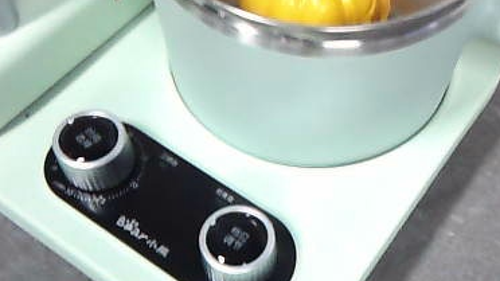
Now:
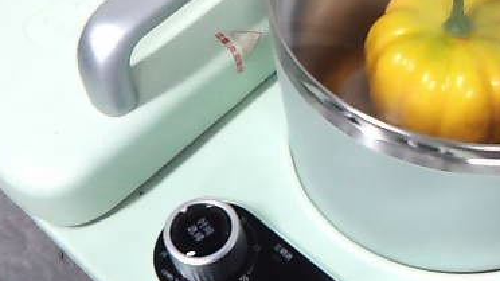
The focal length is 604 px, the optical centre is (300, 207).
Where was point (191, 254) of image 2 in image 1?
[81, 160]
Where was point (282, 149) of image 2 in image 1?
[163, 72]
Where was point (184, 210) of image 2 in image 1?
[71, 122]
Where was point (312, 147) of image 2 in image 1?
[188, 55]
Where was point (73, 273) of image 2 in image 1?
out of view
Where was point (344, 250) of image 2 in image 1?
[225, 155]
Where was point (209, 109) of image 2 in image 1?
[89, 35]
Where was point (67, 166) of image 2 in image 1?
out of view
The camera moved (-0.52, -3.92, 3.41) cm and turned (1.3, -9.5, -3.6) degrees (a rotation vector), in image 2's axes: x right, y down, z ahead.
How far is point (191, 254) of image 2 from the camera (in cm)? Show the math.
In image 1: (81, 160)
Lens distortion: small
Corrected for the turn = (81, 160) rotated by (-1.3, 9.5, 3.6) degrees = (192, 166)
Disparity in y = 166 − 254 = -88 px
Pixels from centre = 166 − 207 = -41 px
Depth = (focal length × move down − pixels from centre × move ahead) / disparity = (604 × (-3.92) − (-41) × 3.41) / (-88) = (-2367.68 − (-139.81)) / (-88) = -2227.87 / (-88) = 25.3 cm
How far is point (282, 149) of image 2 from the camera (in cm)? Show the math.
In image 1: (163, 72)
Lens distortion: small
Corrected for the turn = (163, 72) rotated by (-1.3, 9.5, 3.6) degrees = (274, 84)
Disparity in y = 84 − 149 = -65 px
Pixels from centre = 84 − 207 = -123 px
Depth = (focal length × move down − pixels from centre × move ahead) / disparity = (604 × (-3.92) − (-123) × 3.41) / (-65) = (-2367.68 − (-419.43)) / (-65) = -1948.25 / (-65) = 30.0 cm
